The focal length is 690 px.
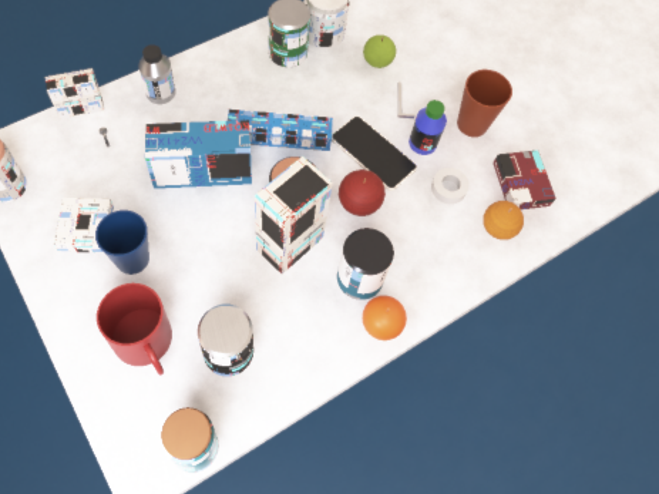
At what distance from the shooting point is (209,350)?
91.6 cm

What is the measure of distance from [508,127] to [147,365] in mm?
741

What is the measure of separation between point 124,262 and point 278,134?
0.333 m

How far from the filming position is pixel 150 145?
104.9cm

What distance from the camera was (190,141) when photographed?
1.058 metres

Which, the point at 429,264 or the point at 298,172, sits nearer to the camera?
the point at 298,172

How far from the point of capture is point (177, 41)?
2.436m

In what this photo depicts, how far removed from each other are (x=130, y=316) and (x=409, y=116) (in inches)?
23.10

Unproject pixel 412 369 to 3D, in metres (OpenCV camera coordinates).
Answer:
(0.235, 0.349, 2.011)

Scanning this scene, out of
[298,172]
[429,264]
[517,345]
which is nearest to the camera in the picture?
[298,172]

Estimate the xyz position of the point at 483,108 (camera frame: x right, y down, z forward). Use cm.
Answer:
(25.4, -22.8, 112.9)

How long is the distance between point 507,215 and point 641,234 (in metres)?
1.372

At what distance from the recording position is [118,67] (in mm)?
2369

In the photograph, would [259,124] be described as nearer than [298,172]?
No

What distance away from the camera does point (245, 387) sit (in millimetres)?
1009

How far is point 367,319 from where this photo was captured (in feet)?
3.335

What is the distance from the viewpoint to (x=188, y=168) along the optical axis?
1.081 meters
